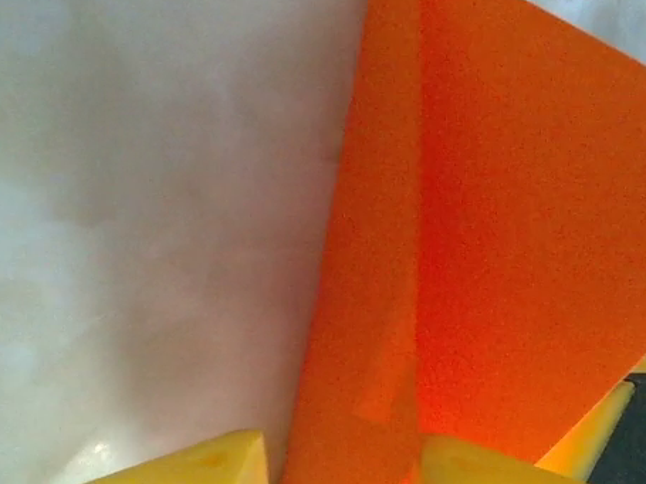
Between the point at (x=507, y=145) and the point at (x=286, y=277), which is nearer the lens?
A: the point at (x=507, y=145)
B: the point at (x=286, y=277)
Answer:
A
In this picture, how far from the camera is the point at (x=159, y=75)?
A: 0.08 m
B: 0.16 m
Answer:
A
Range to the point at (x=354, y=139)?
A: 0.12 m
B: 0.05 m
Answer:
A
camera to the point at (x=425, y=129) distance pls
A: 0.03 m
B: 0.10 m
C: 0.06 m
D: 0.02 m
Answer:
B
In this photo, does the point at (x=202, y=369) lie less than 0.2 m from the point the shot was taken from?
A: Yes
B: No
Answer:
A
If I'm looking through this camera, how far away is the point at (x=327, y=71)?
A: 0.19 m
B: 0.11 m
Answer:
B
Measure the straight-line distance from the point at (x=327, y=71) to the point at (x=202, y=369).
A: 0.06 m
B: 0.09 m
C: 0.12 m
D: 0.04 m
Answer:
A
